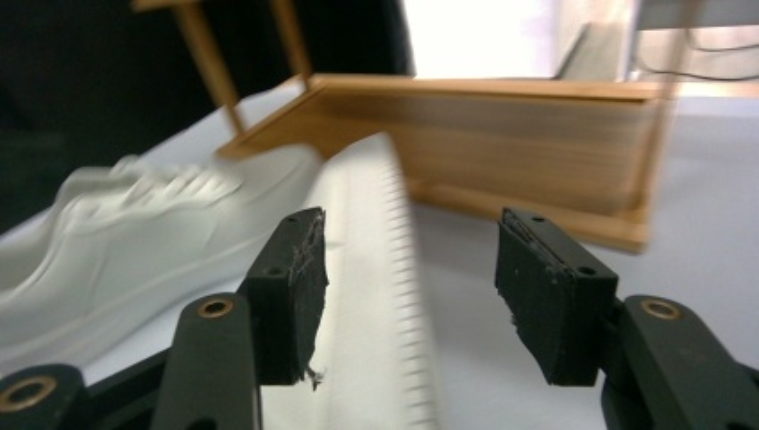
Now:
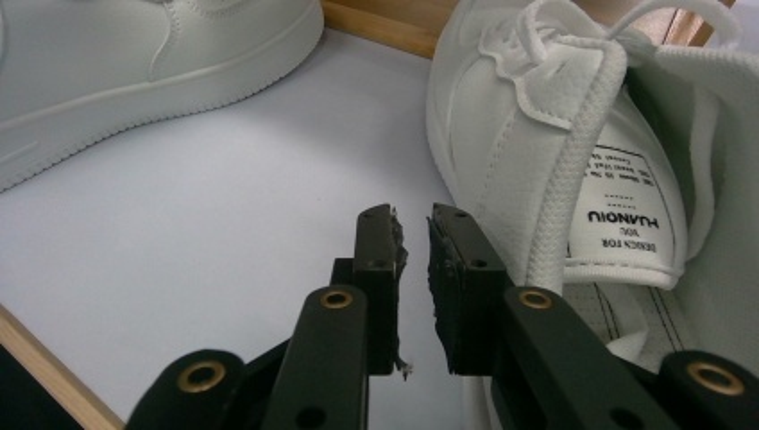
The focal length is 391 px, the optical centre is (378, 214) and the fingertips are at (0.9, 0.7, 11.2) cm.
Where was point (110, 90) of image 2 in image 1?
[175, 270]
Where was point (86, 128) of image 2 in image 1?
[158, 300]
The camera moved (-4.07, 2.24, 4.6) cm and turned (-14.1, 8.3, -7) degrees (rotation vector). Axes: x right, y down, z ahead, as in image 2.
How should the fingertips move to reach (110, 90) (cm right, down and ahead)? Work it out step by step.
Match in image 1: (175, 270)
Lens distortion: small
With the camera's turn undone = (175, 270) rotated by (14.1, -8.3, 7) degrees = (96, 143)
Shift in y = 143 - 90 = 53 px
Pixels from centre = 143 - 214 = -71 px
Depth = (focal length * move down - pixels from centre * move ahead) / shift = (391 * 2.24 - (-71) * 4.6) / 53 = (875.84 - (-326.6)) / 53 = 1202.44 / 53 = 22.7 cm
Right of the camera ~ -15.8 cm
Down from the camera ~ -7.3 cm
Offset = (right, down, depth) - fingertips = (-15.8, -7.3, 22.7) - (0.9, 0.7, 11.2) = (-16.7, -8.0, 11.5) cm
Is that point where the fingertips would close? no
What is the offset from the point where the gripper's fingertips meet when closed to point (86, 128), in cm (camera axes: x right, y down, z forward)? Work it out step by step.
Match in image 1: (158, 300)
Lens distortion: small
With the camera's turn undone = (158, 300) rotated by (14.1, -8.3, 7) degrees = (77, 173)
Shift in y = 173 - 128 = 45 px
Pixels from centre = 173 - 214 = -41 px
Depth = (focal length * move down - pixels from centre * move ahead) / shift = (391 * 2.24 - (-41) * 4.6) / 45 = (875.84 - (-188.6)) / 45 = 1064.44 / 45 = 23.7 cm
Right of the camera ~ -18.0 cm
Down from the camera ~ -5.3 cm
Offset = (right, down, depth) - fingertips = (-18.0, -5.3, 23.7) - (0.9, 0.7, 11.2) = (-18.9, -6.0, 12.5) cm
Is that point where the fingertips would close? no
